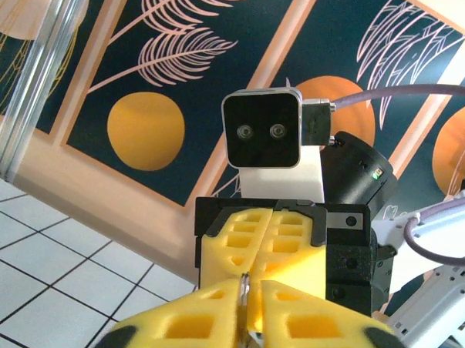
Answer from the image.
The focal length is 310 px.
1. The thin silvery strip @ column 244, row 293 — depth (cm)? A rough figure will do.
About 9 cm.
